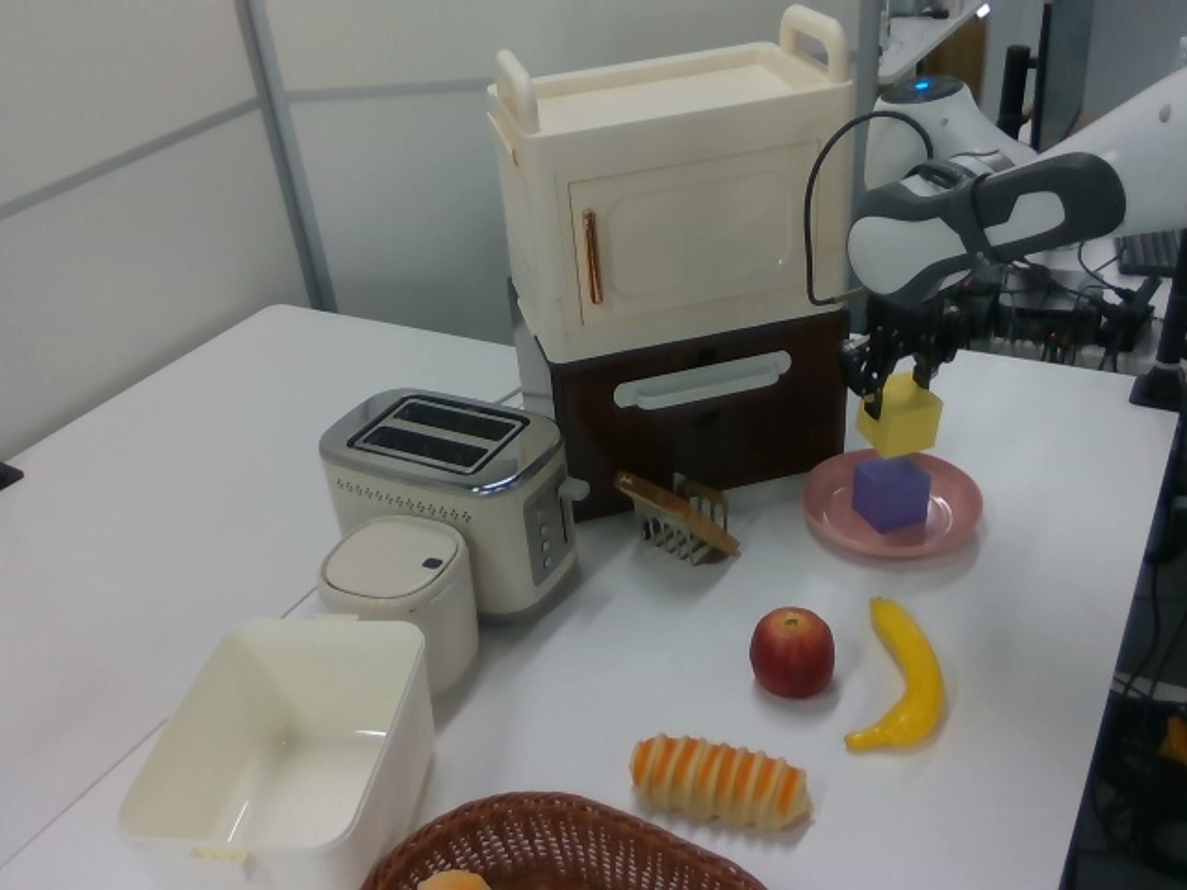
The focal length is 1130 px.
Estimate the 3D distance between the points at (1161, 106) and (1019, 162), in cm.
20.2
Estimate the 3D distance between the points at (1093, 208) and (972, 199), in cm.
9.3
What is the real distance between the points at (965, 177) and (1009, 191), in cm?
12.0
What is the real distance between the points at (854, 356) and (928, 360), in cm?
9.5
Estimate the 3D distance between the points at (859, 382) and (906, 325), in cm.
8.2
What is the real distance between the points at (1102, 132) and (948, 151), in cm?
21.1
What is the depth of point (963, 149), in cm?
94.2
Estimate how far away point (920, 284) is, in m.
0.905
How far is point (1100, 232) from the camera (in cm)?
77.1
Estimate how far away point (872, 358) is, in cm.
116.2
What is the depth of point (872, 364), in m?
1.161
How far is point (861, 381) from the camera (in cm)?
114.9
